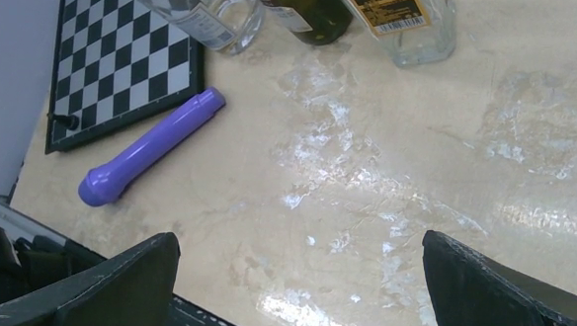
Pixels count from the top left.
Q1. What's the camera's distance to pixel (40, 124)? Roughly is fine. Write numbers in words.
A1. Seventy-five centimetres

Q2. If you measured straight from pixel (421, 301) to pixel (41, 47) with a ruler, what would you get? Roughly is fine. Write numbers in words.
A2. Seventy-eight centimetres

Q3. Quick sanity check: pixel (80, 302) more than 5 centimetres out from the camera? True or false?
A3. True

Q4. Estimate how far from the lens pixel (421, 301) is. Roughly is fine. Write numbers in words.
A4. Thirty-five centimetres

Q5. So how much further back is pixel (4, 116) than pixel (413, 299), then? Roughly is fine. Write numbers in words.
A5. Forty-one centimetres

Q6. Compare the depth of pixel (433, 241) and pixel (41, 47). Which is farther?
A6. Pixel (41, 47)

